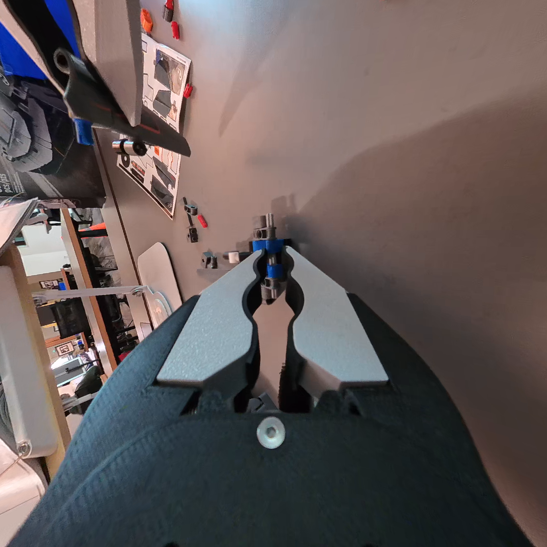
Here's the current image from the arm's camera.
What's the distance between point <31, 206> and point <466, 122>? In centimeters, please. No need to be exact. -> roughly 40 cm
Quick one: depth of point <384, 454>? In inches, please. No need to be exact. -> roughly 2 in
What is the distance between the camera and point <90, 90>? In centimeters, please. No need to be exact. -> roughly 9 cm
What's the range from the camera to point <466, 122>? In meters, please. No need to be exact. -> roughly 0.09 m
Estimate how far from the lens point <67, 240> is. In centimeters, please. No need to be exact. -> roughly 155 cm
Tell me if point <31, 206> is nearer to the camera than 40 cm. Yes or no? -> yes
